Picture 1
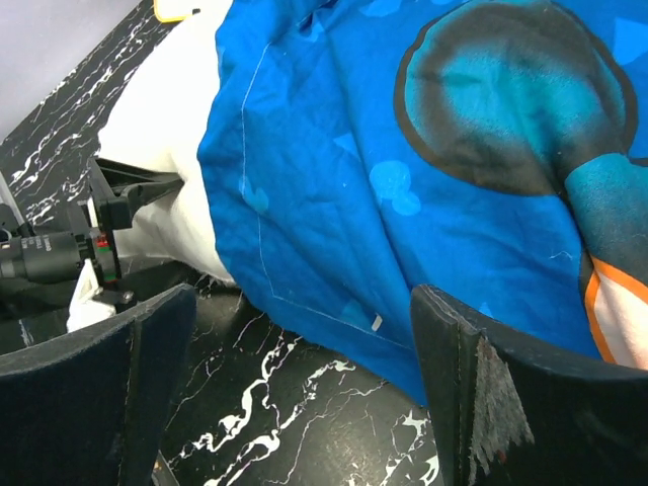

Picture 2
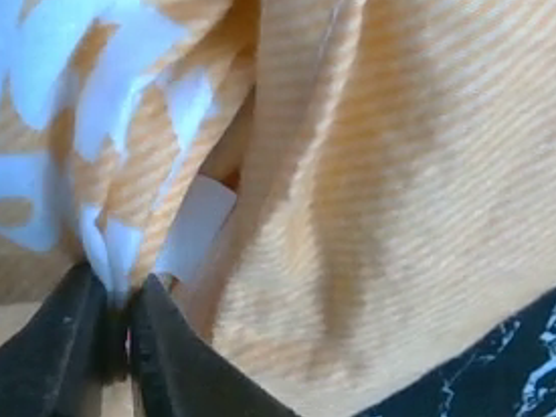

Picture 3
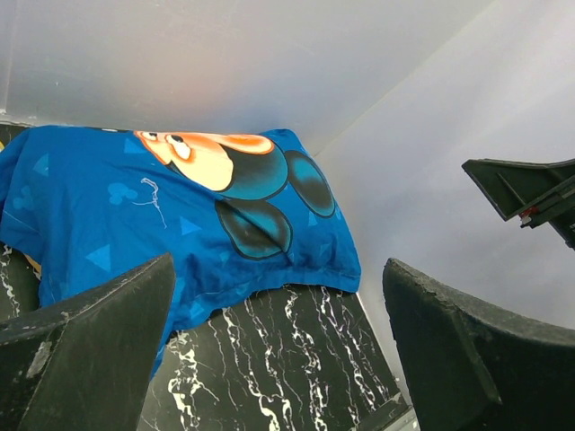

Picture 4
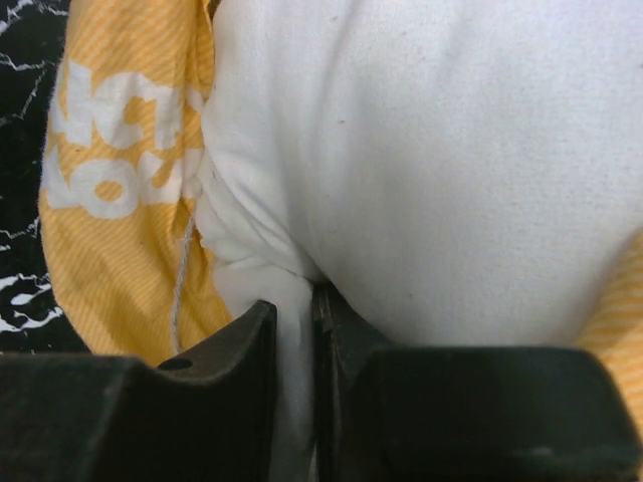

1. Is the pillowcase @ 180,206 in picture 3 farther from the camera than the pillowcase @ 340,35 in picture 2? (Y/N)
Y
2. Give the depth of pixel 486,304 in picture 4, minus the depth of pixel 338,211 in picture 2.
-3.6 cm
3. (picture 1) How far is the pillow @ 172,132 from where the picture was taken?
30.9 cm
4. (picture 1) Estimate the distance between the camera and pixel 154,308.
11.2 cm
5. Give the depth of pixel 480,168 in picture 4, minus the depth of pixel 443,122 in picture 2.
-2.4 cm
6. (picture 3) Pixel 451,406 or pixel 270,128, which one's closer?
Pixel 451,406
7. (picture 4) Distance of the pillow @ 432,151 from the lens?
8.9 cm
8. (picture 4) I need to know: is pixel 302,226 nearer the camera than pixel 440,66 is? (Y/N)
N
